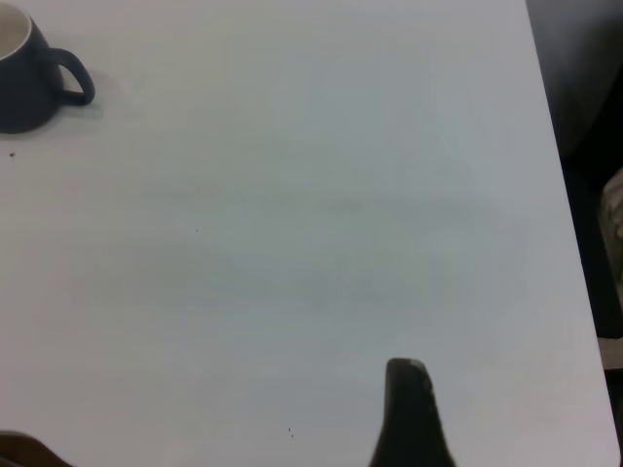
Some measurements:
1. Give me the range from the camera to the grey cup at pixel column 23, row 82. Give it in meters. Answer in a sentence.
The distance between the lens and the grey cup at pixel column 23, row 82 is 0.506 meters.
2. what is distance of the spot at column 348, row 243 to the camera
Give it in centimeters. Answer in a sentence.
The range from the camera to the spot at column 348, row 243 is 52.6 centimeters.
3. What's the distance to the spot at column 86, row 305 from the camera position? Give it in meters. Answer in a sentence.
From where the picture was taken, the spot at column 86, row 305 is about 0.481 meters away.
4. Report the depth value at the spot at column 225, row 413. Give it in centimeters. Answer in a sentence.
Along the camera's viewing axis, the spot at column 225, row 413 is 44.8 centimeters out.
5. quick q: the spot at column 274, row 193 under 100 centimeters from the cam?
yes
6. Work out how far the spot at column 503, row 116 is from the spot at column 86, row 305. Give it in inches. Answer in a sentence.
The straight-line distance between the spot at column 503, row 116 and the spot at column 86, row 305 is 17.3 inches.
